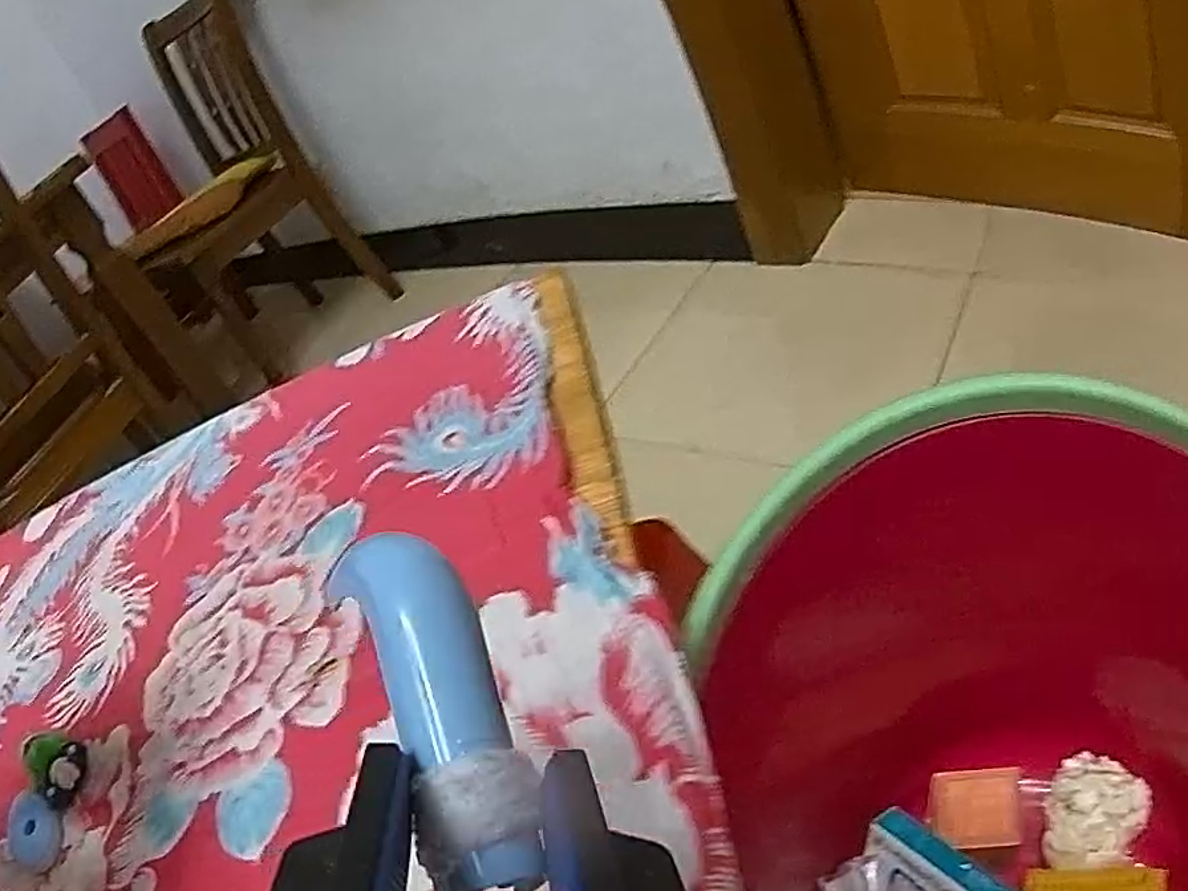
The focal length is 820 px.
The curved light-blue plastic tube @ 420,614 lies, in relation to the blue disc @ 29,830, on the right side of it in the image.
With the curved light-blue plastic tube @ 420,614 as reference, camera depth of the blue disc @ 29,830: farther.
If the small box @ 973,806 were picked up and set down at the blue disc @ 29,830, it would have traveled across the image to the left.
